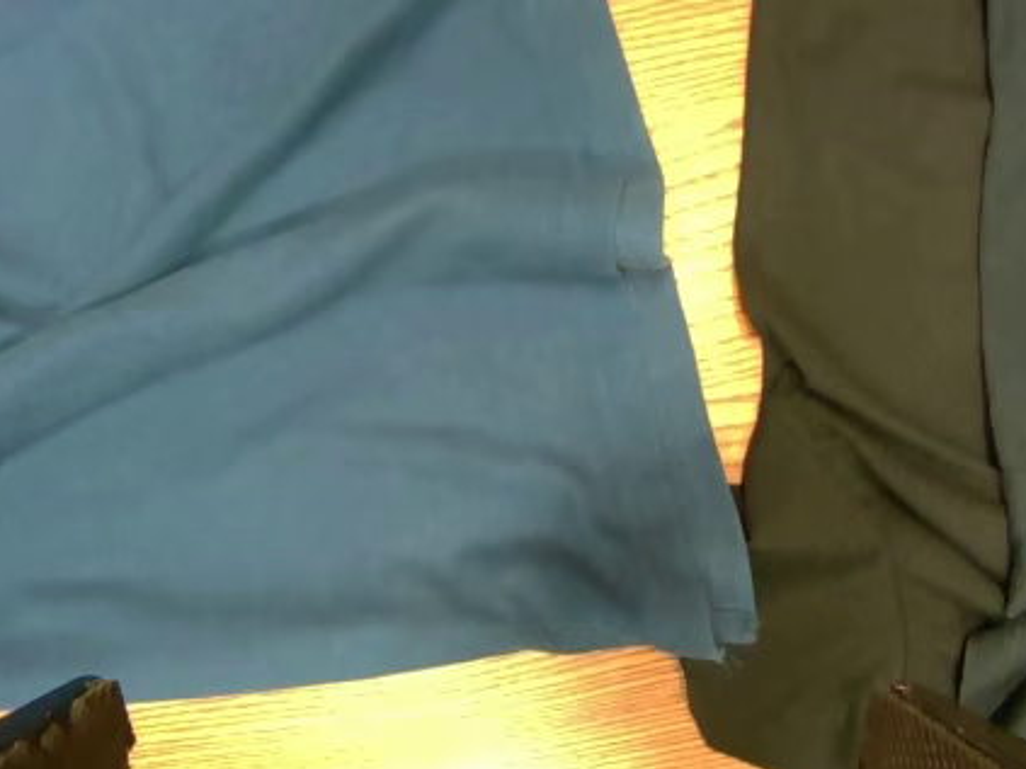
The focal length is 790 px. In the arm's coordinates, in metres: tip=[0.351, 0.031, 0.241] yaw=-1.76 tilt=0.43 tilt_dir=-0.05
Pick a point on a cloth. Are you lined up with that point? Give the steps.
Cloth: at (217, 411)
Spot straight below the gripper: (531, 515)
Error right in the image ≈ -0.144 m
Error up in the image ≈ 0.045 m
Image right, in the arm's axes = (cos(yaw), sin(yaw)) = (cos(-1.76), sin(-1.76)) = (-0.188, -0.982)
Image up, in the arm's axes = (-sin(yaw), cos(yaw)) = (0.982, -0.188)
Move = error right × image right + error up × image up = -0.144 × (-0.188, -0.982) + 0.045 × (0.982, -0.188) = (0.071, 0.133) m
Target = tip + move = (0.351, 0.031) + (0.071, 0.133) = (0.422, 0.164) m
Length of the move = √(0.071² + 0.133²) = 0.151 m
Lined up (within 0.02 m)? 0.151 ≥ 0.02, so no
